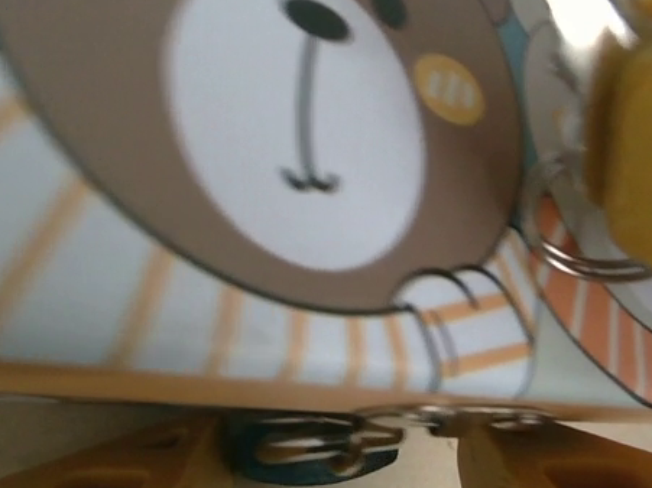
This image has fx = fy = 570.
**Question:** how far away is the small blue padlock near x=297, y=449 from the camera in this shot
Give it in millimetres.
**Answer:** 78 mm

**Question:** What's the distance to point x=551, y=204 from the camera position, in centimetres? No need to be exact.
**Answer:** 6 cm

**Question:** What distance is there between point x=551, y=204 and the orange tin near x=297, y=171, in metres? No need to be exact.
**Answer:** 0.03 m

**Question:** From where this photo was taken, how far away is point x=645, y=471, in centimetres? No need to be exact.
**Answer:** 7 cm

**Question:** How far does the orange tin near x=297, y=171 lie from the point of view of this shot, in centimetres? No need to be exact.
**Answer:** 4 cm

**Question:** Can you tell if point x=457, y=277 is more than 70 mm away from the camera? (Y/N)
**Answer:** N

